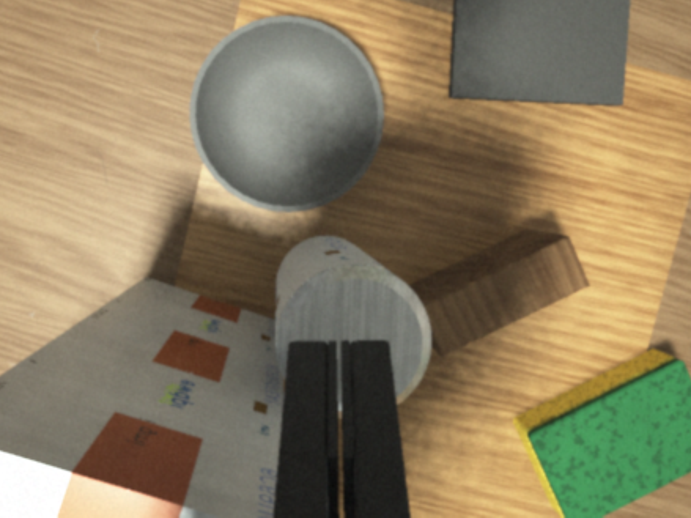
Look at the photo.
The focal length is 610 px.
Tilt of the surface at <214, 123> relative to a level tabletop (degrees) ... 46°
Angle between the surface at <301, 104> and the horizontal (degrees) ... 0°
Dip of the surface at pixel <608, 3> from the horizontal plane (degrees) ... 0°
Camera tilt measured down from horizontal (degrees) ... 81°
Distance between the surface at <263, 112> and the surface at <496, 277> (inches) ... 5.7 in
